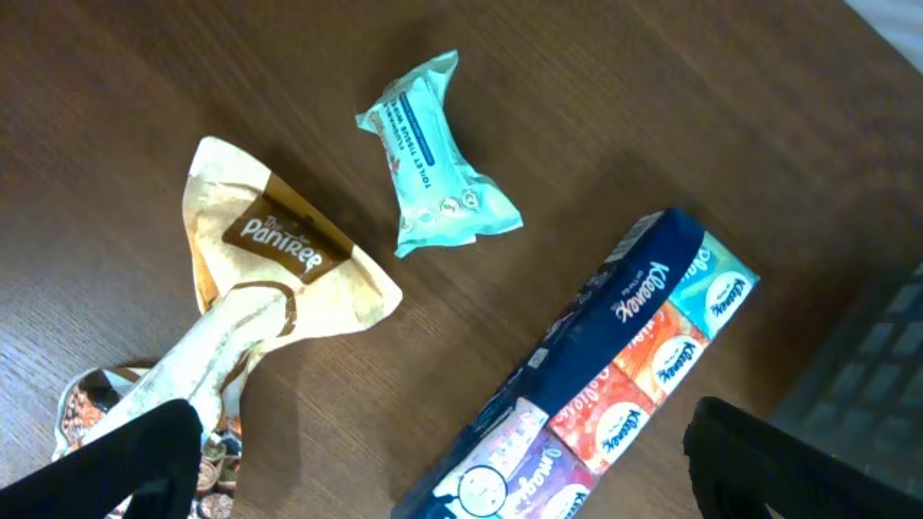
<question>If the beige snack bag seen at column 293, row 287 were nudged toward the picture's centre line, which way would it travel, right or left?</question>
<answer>Right.</answer>
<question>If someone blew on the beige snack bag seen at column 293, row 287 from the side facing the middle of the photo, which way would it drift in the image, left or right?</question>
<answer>Left.</answer>
